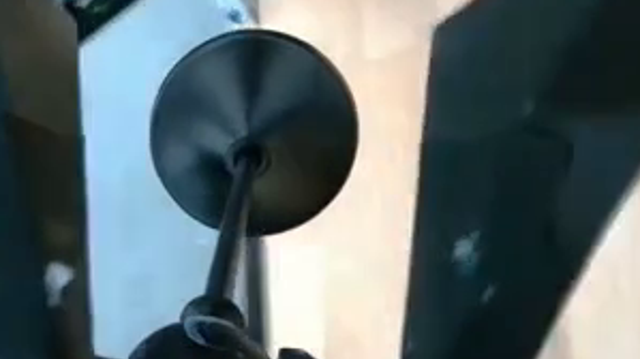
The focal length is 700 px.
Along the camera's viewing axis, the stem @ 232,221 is 0.14 m out.
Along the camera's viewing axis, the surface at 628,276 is 0.35 m out.
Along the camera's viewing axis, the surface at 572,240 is 0.09 m out.
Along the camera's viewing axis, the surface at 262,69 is 0.16 m out.
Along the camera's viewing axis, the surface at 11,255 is 0.08 m out.
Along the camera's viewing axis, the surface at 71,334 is 0.09 m out.
